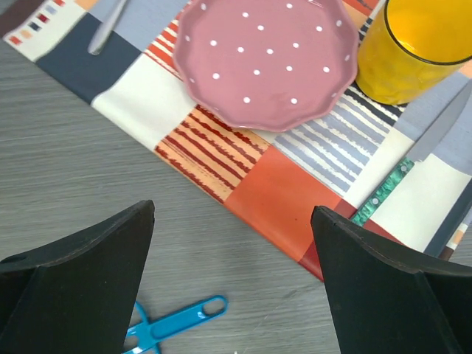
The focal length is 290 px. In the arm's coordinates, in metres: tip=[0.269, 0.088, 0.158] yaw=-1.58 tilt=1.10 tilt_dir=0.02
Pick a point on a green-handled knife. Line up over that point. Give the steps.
Green-handled knife: pixel (443, 123)
Spot straight below the gripper: (241, 227)
Error right in the image ≈ 0.214 m
Error up in the image ≈ 0.108 m
Image right, in the arm's axes = (cos(yaw), sin(yaw)) = (cos(-1.58), sin(-1.58)) = (-0.009, -1.000)
Image up, in the arm's axes = (-sin(yaw), cos(yaw)) = (1.000, -0.009)
Move = error right · image right + error up · image up = 0.214 · (-0.009, -1.000) + 0.108 · (1.000, -0.009) = (0.106, -0.215) m
Target = tip + move = (0.269, 0.088) + (0.106, -0.215) = (0.375, -0.127) m
Distance to move = √(0.106² + (-0.215)²) = 0.240 m
Already lined up (within 0.02 m)? 0.240 ≥ 0.02, so no
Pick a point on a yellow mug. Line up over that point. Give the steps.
Yellow mug: pixel (417, 42)
Spot straight below the gripper: (241, 227)
Error right in the image ≈ 0.187 m
Error up in the image ≈ 0.194 m
Image right, in the arm's axes = (cos(yaw), sin(yaw)) = (cos(-1.58), sin(-1.58)) = (-0.009, -1.000)
Image up, in the arm's axes = (-sin(yaw), cos(yaw)) = (1.000, -0.009)
Move = error right · image right + error up · image up = 0.187 · (-0.009, -1.000) + 0.194 · (1.000, -0.009) = (0.192, -0.189) m
Target = tip + move = (0.269, 0.088) + (0.192, -0.189) = (0.461, -0.101) m
Distance to move = √(0.192² + (-0.189)²) = 0.269 m
Already lined up (within 0.02 m)? 0.269 ≥ 0.02, so no
